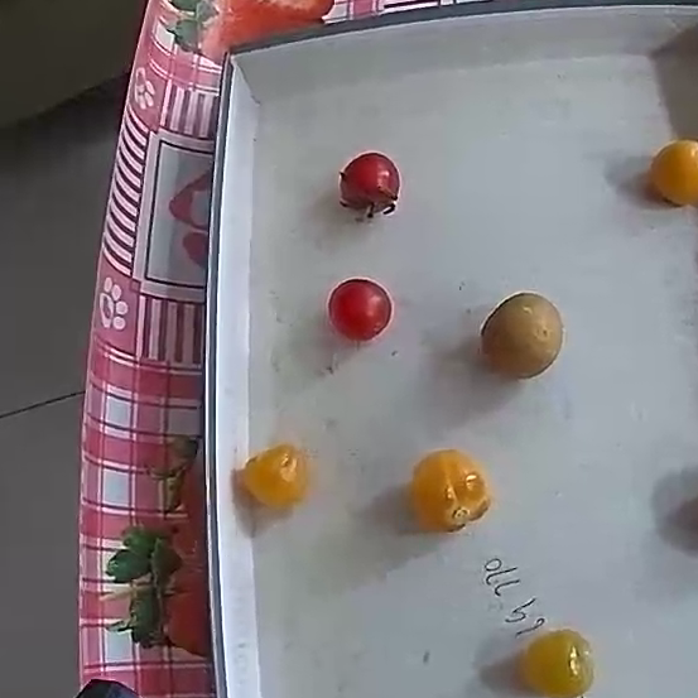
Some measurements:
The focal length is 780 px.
<question>If the fingers spread to 4 centimeters, is the brown fruit at (525,333) narrow enough for them?
Options: No | Yes</question>
<answer>Yes</answer>
<question>The camera is staying still. Which way should the brown fruit at (525,333) move so it's centred from side to side in the photo?
Options: left | right</question>
<answer>left</answer>
